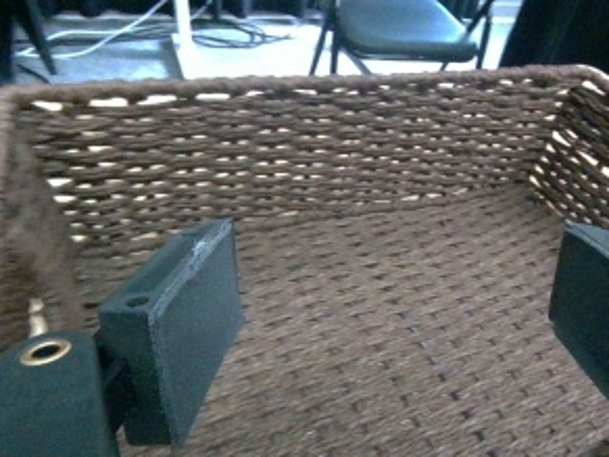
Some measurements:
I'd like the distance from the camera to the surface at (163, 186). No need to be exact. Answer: Depth: 28 cm.
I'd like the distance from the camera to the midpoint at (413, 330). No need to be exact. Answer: Depth: 29 cm.
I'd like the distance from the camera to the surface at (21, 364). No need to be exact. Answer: Depth: 7 cm.
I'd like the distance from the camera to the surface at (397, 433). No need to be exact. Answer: Depth: 24 cm.
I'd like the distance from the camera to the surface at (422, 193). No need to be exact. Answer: Depth: 37 cm.
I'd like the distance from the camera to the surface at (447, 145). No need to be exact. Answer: Depth: 34 cm.
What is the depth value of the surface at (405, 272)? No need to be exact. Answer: I'd estimate 32 cm.
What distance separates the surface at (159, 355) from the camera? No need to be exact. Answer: Looks like 7 cm.
